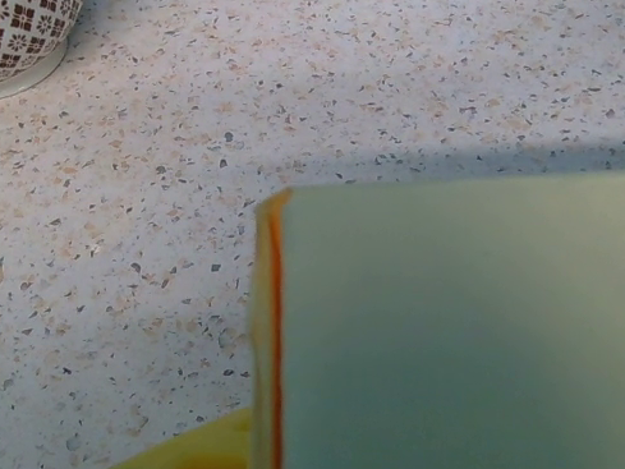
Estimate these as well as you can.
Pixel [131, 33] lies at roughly 0.21m from the camera.
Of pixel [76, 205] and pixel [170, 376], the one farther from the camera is pixel [76, 205].
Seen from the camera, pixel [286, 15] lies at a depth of 0.21m.
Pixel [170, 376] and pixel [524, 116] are 0.15m apart.
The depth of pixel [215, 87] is 0.19m.
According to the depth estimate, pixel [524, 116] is 0.18m from the camera.
